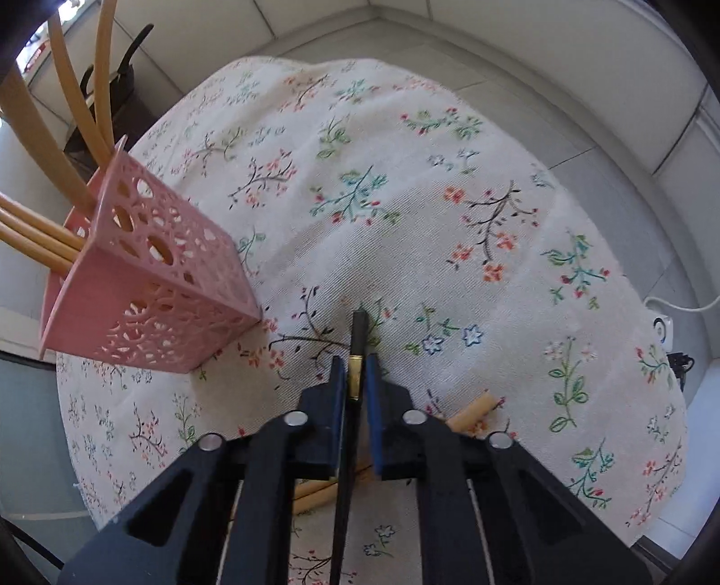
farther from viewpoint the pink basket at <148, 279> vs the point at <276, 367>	point at <276, 367>
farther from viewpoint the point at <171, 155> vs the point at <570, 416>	point at <171, 155>
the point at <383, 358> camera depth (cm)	12.5
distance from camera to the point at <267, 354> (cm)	13.7
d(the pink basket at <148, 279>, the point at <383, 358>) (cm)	10.3
